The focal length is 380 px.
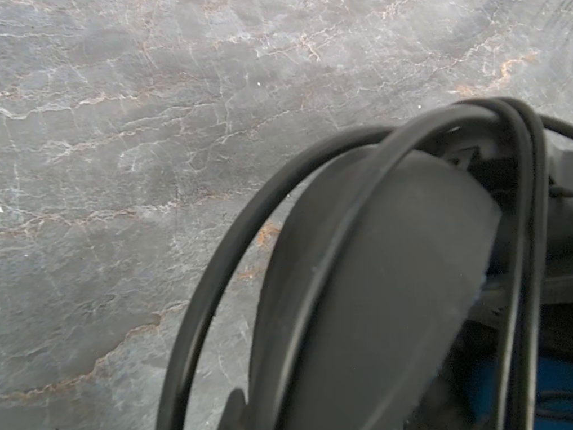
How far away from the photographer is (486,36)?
388 mm

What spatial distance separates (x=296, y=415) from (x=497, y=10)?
1.599 ft

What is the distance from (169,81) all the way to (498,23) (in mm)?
376

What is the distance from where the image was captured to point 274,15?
26.3cm

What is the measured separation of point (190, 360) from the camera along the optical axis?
0.303ft

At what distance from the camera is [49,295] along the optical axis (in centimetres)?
15.0

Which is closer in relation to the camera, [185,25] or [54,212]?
[54,212]

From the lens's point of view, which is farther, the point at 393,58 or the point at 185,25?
the point at 393,58

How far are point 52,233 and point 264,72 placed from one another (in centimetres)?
15.3

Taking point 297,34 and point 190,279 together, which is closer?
point 190,279

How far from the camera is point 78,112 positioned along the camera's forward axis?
0.586ft

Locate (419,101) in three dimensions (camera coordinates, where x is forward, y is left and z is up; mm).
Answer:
(302, -104, 85)

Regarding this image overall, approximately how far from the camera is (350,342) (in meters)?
0.068

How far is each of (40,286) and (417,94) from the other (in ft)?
0.926

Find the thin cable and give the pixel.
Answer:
(191, 314)

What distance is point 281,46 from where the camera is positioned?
256 mm

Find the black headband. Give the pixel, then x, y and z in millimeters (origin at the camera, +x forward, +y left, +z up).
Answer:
(367, 284), at (74, -15, -12)

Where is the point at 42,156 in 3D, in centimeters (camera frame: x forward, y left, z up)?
(16.5, 11.3, 2.5)

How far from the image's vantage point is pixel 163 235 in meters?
0.178
